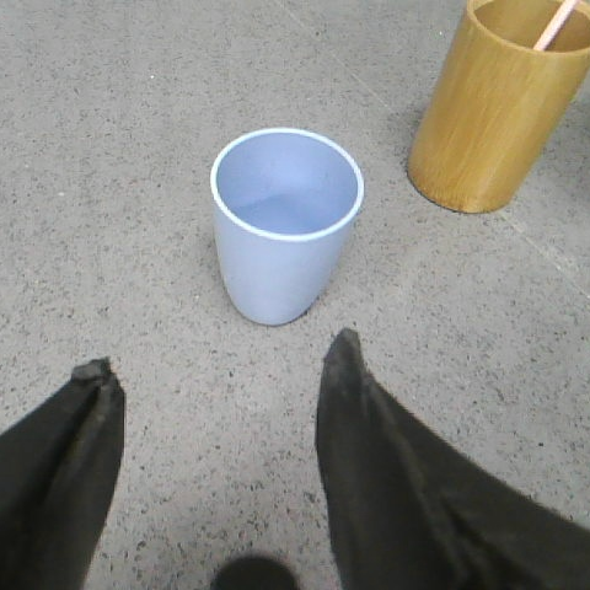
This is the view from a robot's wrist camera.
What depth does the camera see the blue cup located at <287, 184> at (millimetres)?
Approx. 354 mm.

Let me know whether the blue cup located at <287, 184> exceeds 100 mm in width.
No.

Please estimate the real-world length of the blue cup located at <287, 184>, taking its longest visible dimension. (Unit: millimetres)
Approx. 111 mm.

